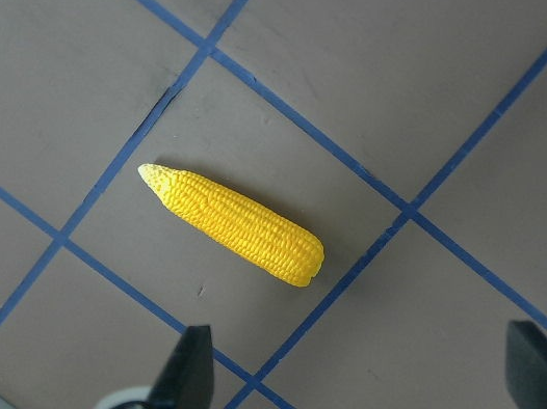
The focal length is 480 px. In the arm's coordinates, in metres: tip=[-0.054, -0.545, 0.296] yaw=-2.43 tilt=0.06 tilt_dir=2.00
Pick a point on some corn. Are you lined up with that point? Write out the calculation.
Corn: at (244, 226)
Going straight down, the gripper lands at: (336, 170)
Error right in the picture ≈ -0.081 m
Error up in the picture ≈ -0.040 m
Picture right, in the arm's axes = (cos(yaw), sin(yaw)) = (cos(-2.43), sin(-2.43)) = (-0.757, -0.653)
Picture up, in the arm's axes = (-sin(yaw), cos(yaw)) = (0.653, -0.757)
Move = error right · picture right + error up · picture up = -0.081 · (-0.757, -0.653) + (-0.040) · (0.653, -0.757) = (0.035, 0.083) m
New position = tip + move = (-0.054, -0.545) + (0.035, 0.083) = (-0.019, -0.462) m
Distance to move = √(0.035² + 0.083²) = 0.090 m
Lined up (within 0.02 m)? 0.090 ≥ 0.02, so no
